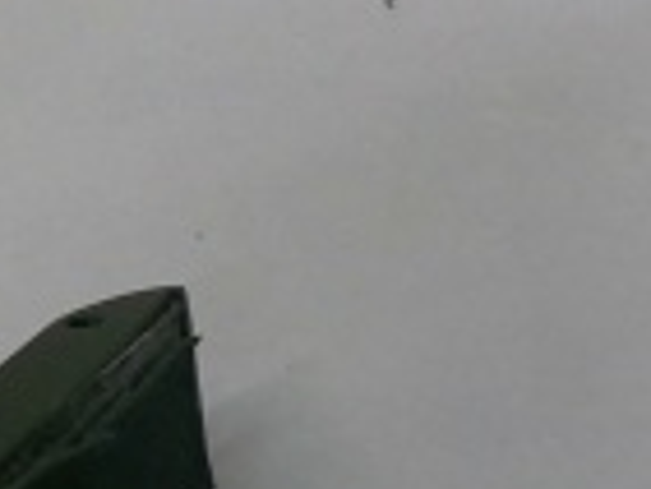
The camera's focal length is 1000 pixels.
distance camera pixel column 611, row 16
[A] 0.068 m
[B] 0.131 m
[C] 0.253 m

[B] 0.131 m

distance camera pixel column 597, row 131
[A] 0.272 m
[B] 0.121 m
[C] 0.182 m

[B] 0.121 m

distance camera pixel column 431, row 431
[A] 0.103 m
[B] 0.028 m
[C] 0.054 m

[A] 0.103 m

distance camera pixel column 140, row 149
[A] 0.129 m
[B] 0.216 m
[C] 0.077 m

[A] 0.129 m

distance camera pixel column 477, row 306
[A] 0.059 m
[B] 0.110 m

[B] 0.110 m

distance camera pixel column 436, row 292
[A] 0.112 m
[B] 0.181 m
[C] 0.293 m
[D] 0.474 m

[A] 0.112 m

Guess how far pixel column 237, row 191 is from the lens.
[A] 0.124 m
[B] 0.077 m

[A] 0.124 m

